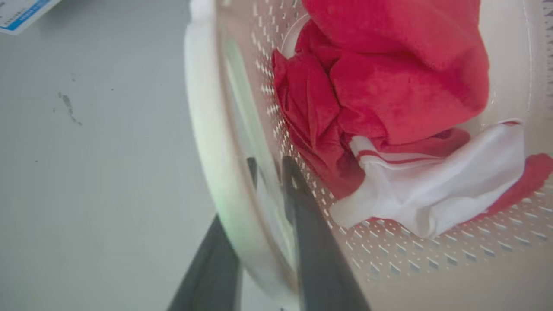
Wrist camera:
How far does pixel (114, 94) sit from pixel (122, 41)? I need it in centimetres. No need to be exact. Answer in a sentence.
Pixel (114, 94) lies at a distance from pixel (122, 41) of about 6 cm.
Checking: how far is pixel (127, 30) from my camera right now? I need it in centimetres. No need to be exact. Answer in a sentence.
Pixel (127, 30) sits 23 cm from the camera.
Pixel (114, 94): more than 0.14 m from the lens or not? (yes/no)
yes
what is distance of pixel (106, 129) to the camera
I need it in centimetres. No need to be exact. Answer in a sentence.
From where the picture was taken, pixel (106, 129) is about 25 cm away.
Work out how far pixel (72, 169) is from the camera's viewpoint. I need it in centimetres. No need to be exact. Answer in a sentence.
The camera is separated from pixel (72, 169) by 27 cm.
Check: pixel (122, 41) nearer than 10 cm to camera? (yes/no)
no
